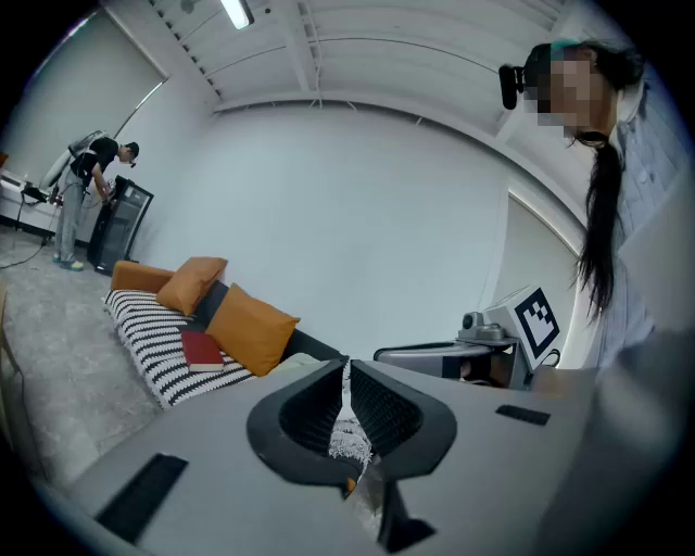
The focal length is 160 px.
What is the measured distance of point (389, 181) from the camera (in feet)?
3.433

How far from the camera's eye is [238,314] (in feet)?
2.676

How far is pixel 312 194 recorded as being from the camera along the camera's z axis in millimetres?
1105

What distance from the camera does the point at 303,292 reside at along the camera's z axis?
1.033 metres

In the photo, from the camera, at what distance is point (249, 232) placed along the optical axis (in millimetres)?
1128

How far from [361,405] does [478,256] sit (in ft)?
3.999

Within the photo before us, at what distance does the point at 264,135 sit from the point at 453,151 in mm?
1834

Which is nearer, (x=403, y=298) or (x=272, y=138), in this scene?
(x=403, y=298)

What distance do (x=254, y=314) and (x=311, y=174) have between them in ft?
3.542

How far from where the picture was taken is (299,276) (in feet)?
3.433

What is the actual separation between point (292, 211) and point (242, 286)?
2.154 ft

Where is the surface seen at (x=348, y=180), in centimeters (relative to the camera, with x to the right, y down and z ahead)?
(0.1, -70.9, 108.6)

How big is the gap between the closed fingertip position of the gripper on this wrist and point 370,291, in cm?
89.1

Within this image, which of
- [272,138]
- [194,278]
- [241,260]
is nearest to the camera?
[194,278]

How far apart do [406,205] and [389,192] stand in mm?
152

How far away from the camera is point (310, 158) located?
45.71 inches

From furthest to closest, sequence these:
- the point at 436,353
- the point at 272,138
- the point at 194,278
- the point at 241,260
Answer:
1. the point at 272,138
2. the point at 241,260
3. the point at 194,278
4. the point at 436,353

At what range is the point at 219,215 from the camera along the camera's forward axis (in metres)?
1.194

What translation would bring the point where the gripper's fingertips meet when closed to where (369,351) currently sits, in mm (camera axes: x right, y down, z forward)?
(127, 396, 848)

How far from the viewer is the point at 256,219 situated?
1.135 metres

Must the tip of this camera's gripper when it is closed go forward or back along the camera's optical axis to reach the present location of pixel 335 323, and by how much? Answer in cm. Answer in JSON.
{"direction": "forward", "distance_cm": 88.5}

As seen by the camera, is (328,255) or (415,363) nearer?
(415,363)

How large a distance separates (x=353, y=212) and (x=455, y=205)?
0.719m

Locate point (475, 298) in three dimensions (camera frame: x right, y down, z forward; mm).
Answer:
(828, 128, 910)

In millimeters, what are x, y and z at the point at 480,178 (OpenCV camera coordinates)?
(1032, -780, 953)

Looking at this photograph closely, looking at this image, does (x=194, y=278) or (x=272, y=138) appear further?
(x=272, y=138)

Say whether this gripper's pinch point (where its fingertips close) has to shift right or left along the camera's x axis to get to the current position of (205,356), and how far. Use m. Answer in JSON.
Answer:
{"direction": "left", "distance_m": 0.677}
